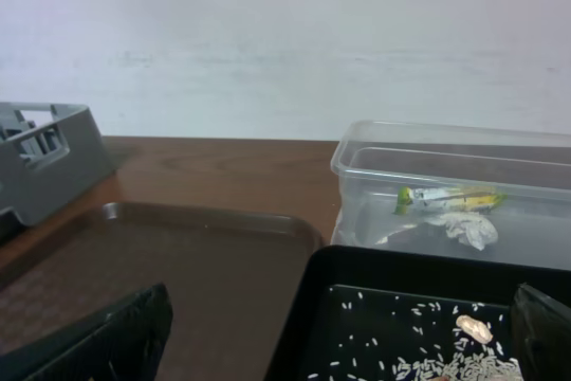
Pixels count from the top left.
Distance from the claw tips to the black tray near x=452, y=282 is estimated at 23.4cm.
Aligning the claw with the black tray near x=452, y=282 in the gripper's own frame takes 10.1cm right and 12.7cm down.
